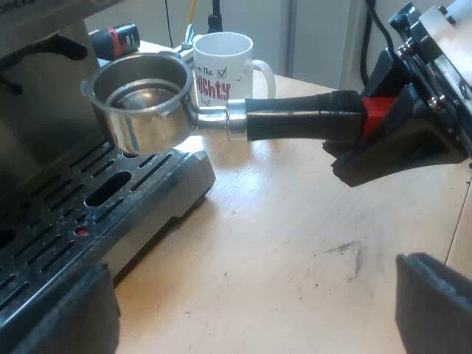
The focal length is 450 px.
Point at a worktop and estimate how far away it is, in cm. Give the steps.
Location: (295, 236)
Edge pixels: (158, 244), (450, 244)
Apparent span = 450 − 158 = 292 px
True span ≈ 29.4 cm
Depth = focal length × true span ÷ apparent span = 450 × 29.4 ÷ 292 = 45.3 cm
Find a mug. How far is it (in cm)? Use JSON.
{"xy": [225, 70], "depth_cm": 58.2}
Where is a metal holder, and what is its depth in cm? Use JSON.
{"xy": [147, 129], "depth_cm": 26.2}
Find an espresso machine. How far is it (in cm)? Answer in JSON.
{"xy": [37, 96], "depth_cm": 42.3}
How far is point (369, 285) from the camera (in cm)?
41.3
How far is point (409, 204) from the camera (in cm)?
49.6
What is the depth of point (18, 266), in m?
0.360
